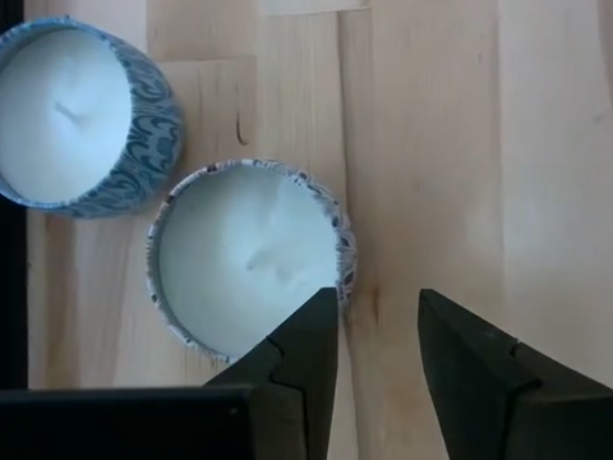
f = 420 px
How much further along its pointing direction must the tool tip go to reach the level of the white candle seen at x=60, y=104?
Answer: 2 centimeters
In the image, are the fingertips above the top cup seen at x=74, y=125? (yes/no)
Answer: no
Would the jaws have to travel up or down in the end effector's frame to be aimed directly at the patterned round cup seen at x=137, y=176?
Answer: up
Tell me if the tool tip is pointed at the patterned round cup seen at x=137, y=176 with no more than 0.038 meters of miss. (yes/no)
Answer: no
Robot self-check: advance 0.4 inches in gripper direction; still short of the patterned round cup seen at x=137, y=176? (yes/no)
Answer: yes
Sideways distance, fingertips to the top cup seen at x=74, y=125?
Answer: 8 centimeters to the left
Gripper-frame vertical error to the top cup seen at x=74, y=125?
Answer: 4 centimeters up
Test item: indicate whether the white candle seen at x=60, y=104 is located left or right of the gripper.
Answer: left
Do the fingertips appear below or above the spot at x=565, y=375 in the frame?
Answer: above
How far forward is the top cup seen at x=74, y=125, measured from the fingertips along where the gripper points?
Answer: 2 centimeters
